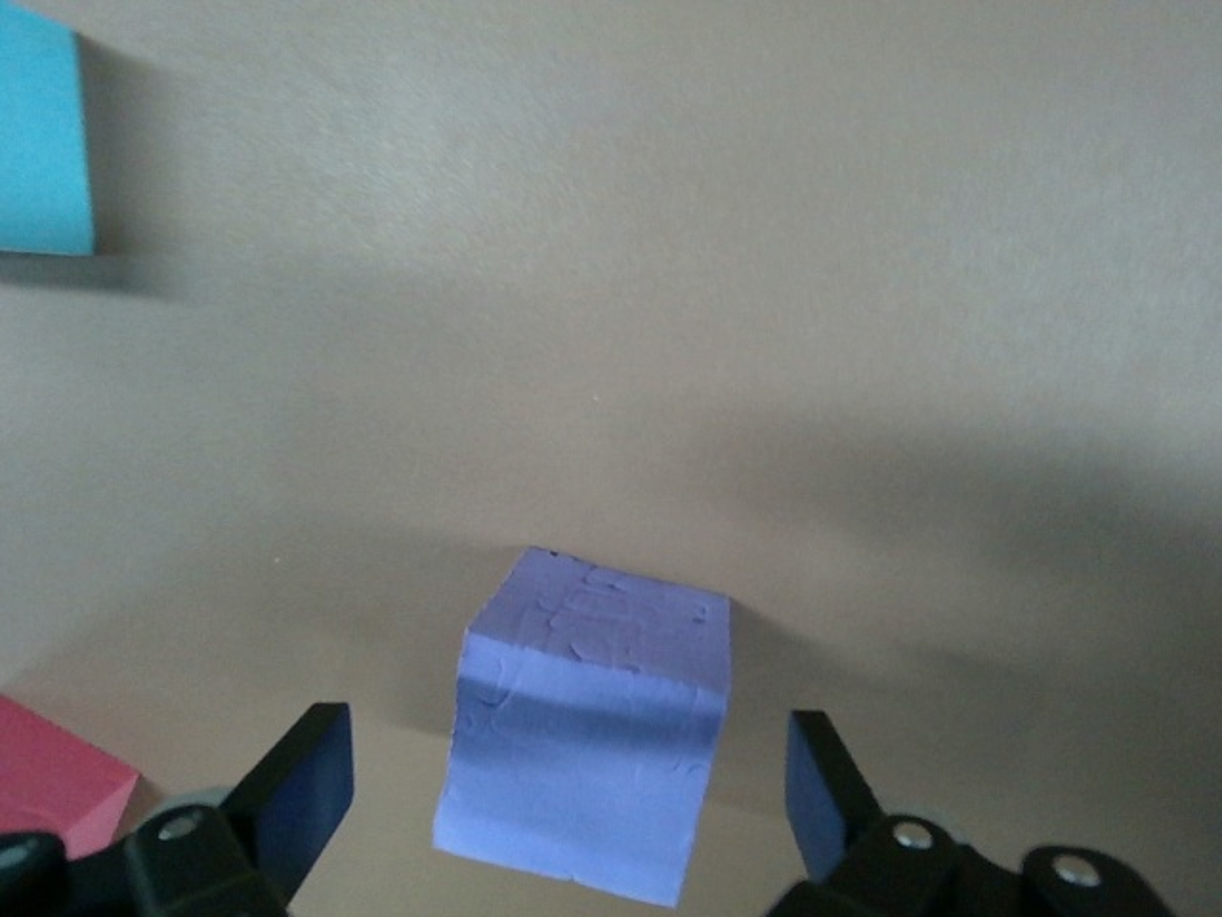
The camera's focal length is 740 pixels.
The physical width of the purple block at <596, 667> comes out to 0.059 meters.
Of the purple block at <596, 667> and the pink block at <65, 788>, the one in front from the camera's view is the purple block.
